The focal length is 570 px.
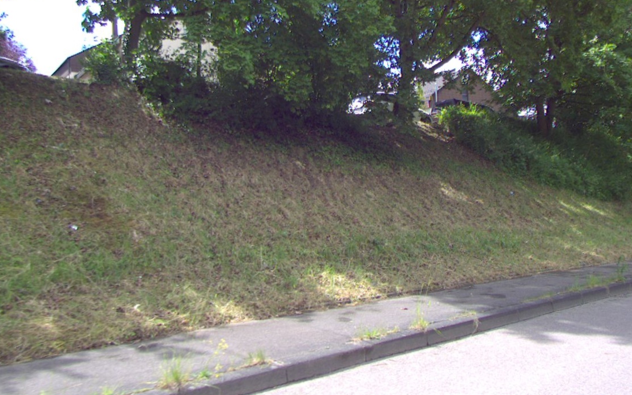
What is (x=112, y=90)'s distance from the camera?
1236 centimetres

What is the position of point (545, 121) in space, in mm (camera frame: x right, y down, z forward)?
(10192, -3269, 26115)

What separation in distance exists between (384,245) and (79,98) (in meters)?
7.01

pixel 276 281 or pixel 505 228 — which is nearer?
pixel 276 281

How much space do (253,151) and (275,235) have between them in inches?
155

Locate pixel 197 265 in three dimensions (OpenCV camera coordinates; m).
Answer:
(-1.59, 0.88, 7.49)

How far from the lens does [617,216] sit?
1963cm

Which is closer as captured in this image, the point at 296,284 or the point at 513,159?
the point at 296,284

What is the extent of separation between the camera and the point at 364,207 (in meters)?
12.2

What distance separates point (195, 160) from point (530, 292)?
6.45 metres

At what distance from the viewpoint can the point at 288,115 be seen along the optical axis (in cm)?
1485

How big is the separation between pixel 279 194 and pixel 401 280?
3.26m

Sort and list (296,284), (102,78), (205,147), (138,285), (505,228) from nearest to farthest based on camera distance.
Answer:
(138,285) < (296,284) < (205,147) < (102,78) < (505,228)

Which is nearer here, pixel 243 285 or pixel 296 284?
pixel 243 285

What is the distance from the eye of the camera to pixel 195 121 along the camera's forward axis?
12963 millimetres

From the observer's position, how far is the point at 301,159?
13363 millimetres

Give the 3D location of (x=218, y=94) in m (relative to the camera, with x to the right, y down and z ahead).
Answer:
(-2.30, -2.32, 13.21)

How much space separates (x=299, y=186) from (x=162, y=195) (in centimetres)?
344

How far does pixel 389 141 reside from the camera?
17.6m

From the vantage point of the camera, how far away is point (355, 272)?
8868 mm

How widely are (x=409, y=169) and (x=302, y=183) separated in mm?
4918

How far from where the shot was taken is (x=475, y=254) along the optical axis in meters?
11.4

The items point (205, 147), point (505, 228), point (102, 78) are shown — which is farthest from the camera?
point (505, 228)
